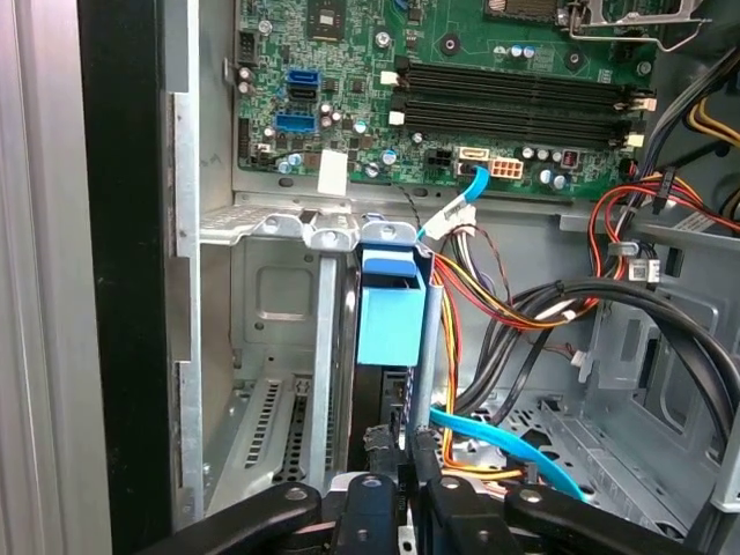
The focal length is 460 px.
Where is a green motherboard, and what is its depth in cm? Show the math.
Pixel: (327, 63)
Edges: (237, 92), (608, 100)
Apparent size = √((608 - 237)² + (100 - 92)²) = 371 px
Physical size ≈ 22.0 cm
Depth = focal length · physical size / apparent size = 460 · 22.0 / 371 = 27.3 cm
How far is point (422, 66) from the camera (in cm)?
26.2
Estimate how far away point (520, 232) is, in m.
0.309
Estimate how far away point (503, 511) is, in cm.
9.9
